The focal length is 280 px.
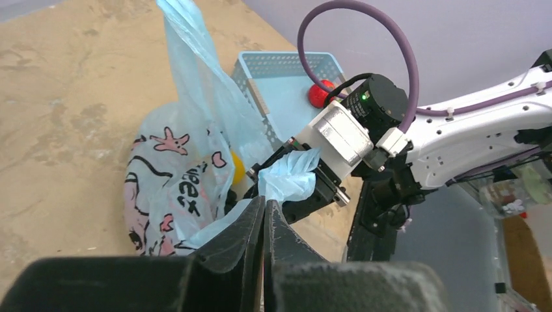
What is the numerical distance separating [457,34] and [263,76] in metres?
0.464

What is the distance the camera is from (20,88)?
1.311ft

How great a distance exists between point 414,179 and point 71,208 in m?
0.581

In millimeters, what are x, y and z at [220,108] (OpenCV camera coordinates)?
(-64, -53, 302)

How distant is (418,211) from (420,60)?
40.1 centimetres

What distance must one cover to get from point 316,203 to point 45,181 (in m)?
0.364

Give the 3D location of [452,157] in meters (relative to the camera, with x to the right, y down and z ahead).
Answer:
(0.302, -0.001, 0.489)

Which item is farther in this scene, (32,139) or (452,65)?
(452,65)

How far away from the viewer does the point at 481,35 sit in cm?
63.0

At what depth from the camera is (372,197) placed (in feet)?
2.197

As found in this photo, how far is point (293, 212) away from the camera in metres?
0.257

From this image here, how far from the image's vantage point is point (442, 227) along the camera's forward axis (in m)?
0.785

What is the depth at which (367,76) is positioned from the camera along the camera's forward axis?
294mm

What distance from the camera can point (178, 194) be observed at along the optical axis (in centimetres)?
29.4

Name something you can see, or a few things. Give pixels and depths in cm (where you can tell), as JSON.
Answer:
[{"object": "yellow lemon", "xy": [238, 166], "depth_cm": 33.6}, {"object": "red fruit", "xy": [319, 95]}]

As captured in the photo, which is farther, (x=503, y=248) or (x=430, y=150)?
(x=503, y=248)

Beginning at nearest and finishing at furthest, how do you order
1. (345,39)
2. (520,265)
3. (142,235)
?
(142,235)
(345,39)
(520,265)

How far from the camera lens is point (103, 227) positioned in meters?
0.379
